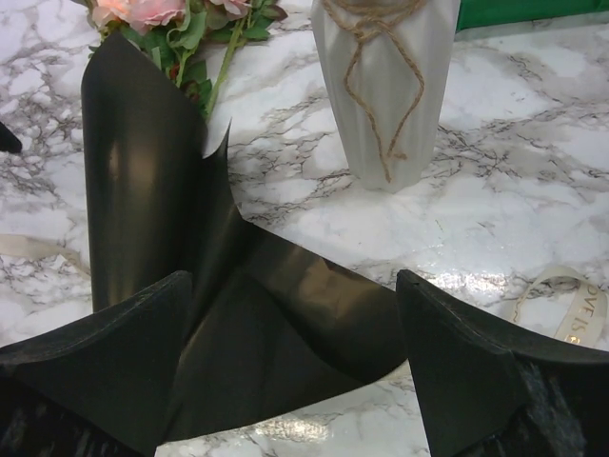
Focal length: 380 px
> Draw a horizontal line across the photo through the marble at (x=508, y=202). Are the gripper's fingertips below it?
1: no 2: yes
2: yes
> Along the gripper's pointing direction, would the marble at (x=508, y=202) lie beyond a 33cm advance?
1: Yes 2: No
2: No
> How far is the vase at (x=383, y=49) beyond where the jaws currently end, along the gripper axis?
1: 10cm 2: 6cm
1: 10cm
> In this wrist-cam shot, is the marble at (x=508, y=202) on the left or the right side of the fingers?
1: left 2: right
2: right
